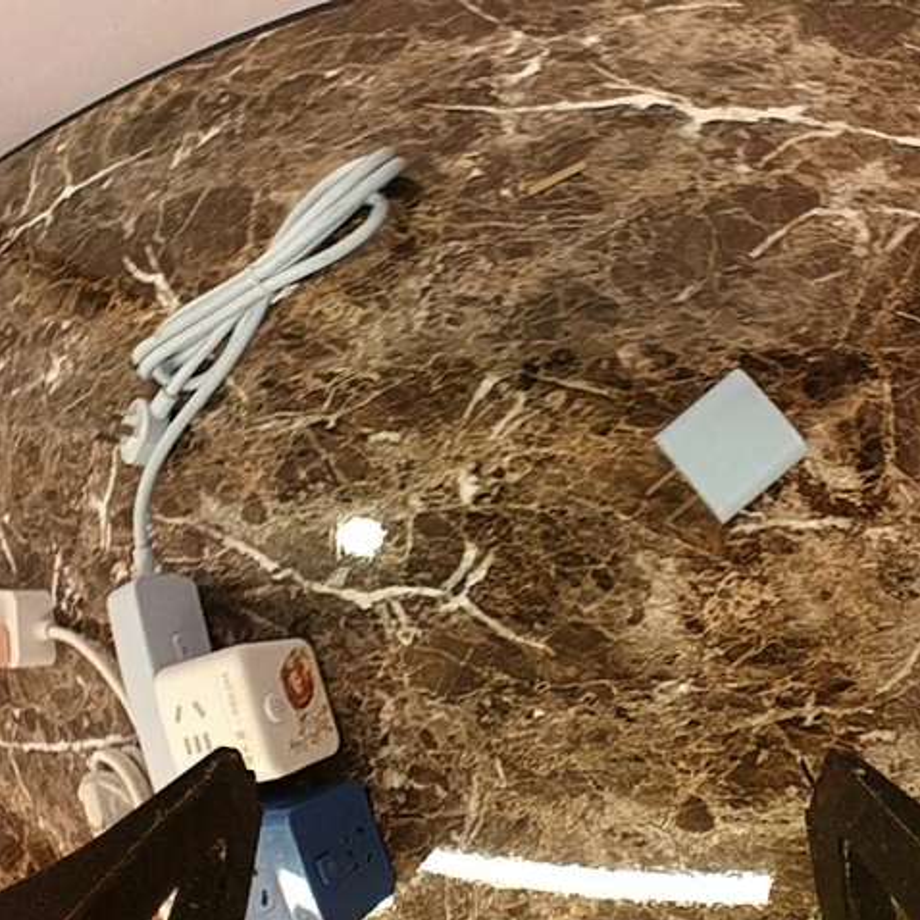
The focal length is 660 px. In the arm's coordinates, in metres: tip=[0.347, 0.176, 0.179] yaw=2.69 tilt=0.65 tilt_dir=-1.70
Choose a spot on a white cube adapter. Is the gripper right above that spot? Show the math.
White cube adapter: at (730, 443)
Where the gripper would land: (635, 662)
Offset right in the picture: about 0.038 m
Offset up in the picture: about 0.082 m
Picture right, in the arm's axes = (cos(yaw), sin(yaw)) = (cos(2.69), sin(2.69)) = (-0.900, 0.436)
Picture up, in the arm's axes = (-sin(yaw), cos(yaw)) = (-0.436, -0.900)
Move = offset right * picture right + offset up * picture up = 0.038 * (-0.900, 0.436) + 0.082 * (-0.436, -0.900) = (-0.070, -0.057) m
New position = tip + move = (0.347, 0.176) + (-0.070, -0.057) = (0.277, 0.119) m
Distance to move = sqrt((-0.070)^2 + (-0.057)^2) = 0.090 m
Lined up (within 0.02 m)? 0.090 >= 0.02, so no
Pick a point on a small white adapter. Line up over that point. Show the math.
Small white adapter: at (255, 697)
Where the gripper would land: (635, 662)
Offset right in the picture: about -0.142 m
Offset up in the picture: about -0.016 m
Picture right, in the arm's axes = (cos(yaw), sin(yaw)) = (cos(2.69), sin(2.69)) = (-0.900, 0.436)
Picture up, in the arm's axes = (-sin(yaw), cos(yaw)) = (-0.436, -0.900)
Move = offset right * picture right + offset up * picture up = -0.142 * (-0.900, 0.436) + (-0.016) * (-0.436, -0.900) = (0.135, -0.048) m
New position = tip + move = (0.347, 0.176) + (0.135, -0.048) = (0.482, 0.128) m
Distance to move = sqrt(0.135^2 + (-0.048)^2) = 0.143 m
Lined up before the move (within 0.02 m)? 0.143 >= 0.02, so no
